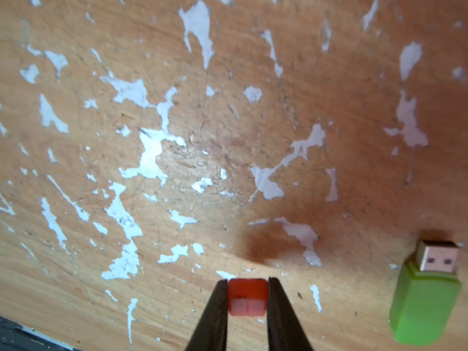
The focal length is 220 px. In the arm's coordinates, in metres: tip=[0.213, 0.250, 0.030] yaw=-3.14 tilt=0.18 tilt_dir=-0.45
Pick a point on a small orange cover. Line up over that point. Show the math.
Small orange cover: at (247, 296)
Where the gripper would land: (250, 291)
Error right in the picture ≈ -0.001 m
Error up in the picture ≈ 0.003 m
Picture right, in the arm's axes = (cos(yaw), sin(yaw)) = (cos(-3.14), sin(-3.14)) = (-1.000, -0.002)
Picture up, in the arm's axes = (-sin(yaw), cos(yaw)) = (0.002, -1.000)
Move = error right × picture right + error up × picture up = -0.001 × (-1.000, -0.002) + 0.003 × (0.002, -1.000) = (0.001, -0.003) m
New position = tip + move = (0.213, 0.250) + (0.001, -0.003) = (0.214, 0.247) m
Length of the move = √(0.001² + (-0.003)²) = 0.003 m
Lined up to begin with (within 0.02 m)? 0.003 < 0.02, so yes
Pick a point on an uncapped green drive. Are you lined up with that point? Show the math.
Uncapped green drive: at (423, 300)
Where the gripper would land: (250, 291)
Error right in the picture ≈ 0.075 m
Error up in the picture ≈ -0.002 m
Picture right, in the arm's axes = (cos(yaw), sin(yaw)) = (cos(-3.14), sin(-3.14)) = (-1.000, -0.002)
Picture up, in the arm's axes = (-sin(yaw), cos(yaw)) = (0.002, -1.000)
Move = error right × picture right + error up × picture up = 0.075 × (-1.000, -0.002) + (-0.002) × (0.002, -1.000) = (-0.075, 0.002) m
New position = tip + move = (0.213, 0.250) + (-0.075, 0.002) = (0.138, 0.252) m
Length of the move = √((-0.075)² + 0.002²) = 0.075 m
Lined up (within 0.02 m)? 0.075 ≥ 0.02, so no
